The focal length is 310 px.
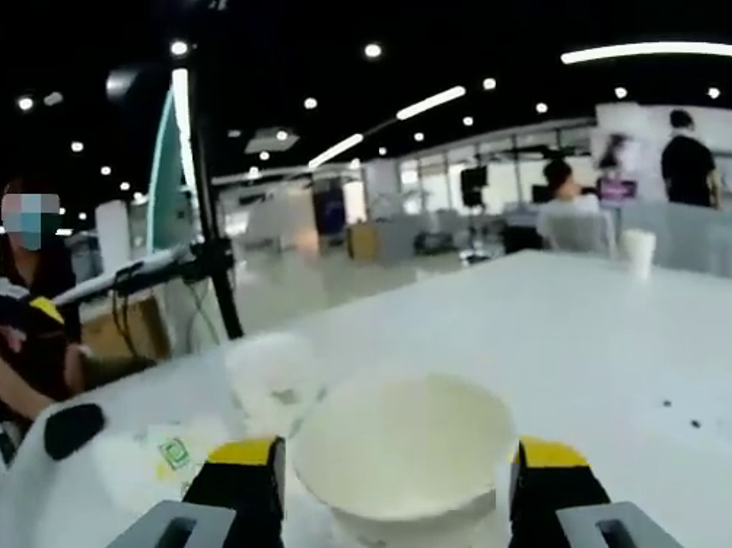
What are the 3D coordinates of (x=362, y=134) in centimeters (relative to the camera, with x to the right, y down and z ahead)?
(-10.6, -256.1, 525.7)

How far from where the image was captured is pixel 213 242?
0.52 metres

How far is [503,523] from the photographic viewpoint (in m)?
0.10

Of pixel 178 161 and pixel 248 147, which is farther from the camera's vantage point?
pixel 248 147

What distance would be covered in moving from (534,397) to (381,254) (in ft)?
16.32

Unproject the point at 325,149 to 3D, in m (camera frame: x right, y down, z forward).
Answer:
(-0.766, -2.310, 5.353)

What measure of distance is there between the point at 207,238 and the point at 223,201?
222.52 inches

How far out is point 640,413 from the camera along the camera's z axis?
13.8 centimetres

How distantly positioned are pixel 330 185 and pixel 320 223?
723 mm

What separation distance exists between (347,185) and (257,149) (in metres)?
1.88

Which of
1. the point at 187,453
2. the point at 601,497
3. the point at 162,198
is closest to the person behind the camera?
the point at 601,497

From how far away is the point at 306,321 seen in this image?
18.82 inches

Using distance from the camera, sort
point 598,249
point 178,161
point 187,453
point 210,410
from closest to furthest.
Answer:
point 187,453 → point 210,410 → point 178,161 → point 598,249

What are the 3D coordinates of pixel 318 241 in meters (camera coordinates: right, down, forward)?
(-0.874, -0.611, 5.635)

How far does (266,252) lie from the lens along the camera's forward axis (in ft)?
18.44

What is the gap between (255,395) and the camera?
15.2 centimetres

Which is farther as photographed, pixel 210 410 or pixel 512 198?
pixel 512 198

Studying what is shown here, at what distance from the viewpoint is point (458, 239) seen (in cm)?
533.7

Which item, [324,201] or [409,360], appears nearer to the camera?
[409,360]

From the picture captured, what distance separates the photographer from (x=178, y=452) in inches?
4.85

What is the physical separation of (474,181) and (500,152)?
1505 millimetres

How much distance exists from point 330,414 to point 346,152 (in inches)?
227.40

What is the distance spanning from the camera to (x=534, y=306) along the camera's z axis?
38.9cm
